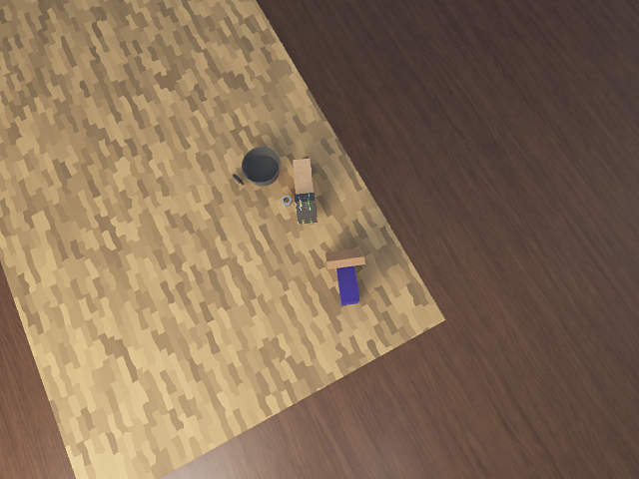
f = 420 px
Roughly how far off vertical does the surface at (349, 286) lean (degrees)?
90°.

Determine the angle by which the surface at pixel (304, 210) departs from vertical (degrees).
29°.

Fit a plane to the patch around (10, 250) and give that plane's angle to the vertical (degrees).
90°.

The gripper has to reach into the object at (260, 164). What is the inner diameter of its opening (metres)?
0.098 metres.

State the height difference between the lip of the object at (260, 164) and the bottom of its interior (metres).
0.036 metres.

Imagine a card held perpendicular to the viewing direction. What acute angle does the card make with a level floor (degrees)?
13°.

